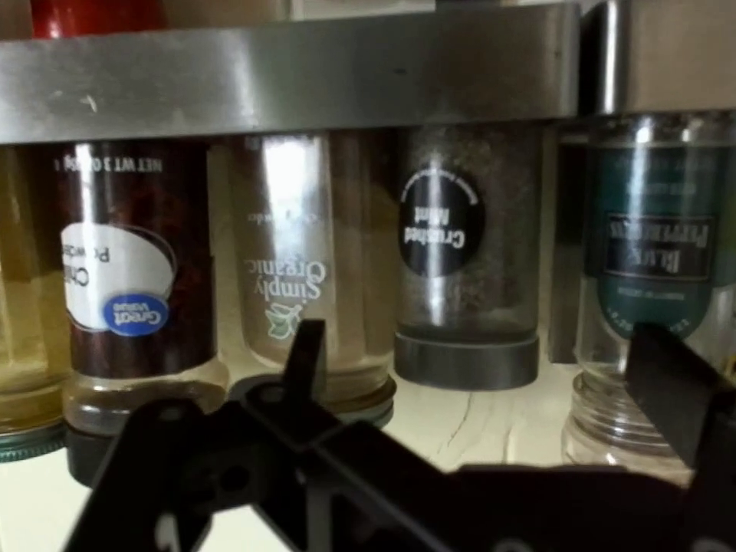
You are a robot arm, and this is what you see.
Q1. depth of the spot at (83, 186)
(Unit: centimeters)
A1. The camera is separated from the spot at (83, 186) by 15.2 cm.

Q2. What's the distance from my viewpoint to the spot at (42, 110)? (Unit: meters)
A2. Relative to the camera, the spot at (42, 110) sits at a depth of 0.141 m.

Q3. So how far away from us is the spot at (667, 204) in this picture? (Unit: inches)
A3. The spot at (667, 204) appears at a camera distance of 6.1 in.

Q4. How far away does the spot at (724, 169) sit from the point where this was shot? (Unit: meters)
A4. From the viewpoint of this photo, the spot at (724, 169) is 0.151 m away.

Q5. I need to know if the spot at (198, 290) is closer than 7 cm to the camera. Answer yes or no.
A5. no

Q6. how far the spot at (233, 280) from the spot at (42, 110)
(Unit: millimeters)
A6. The spot at (42, 110) lies at a distance from the spot at (233, 280) of about 74 mm.

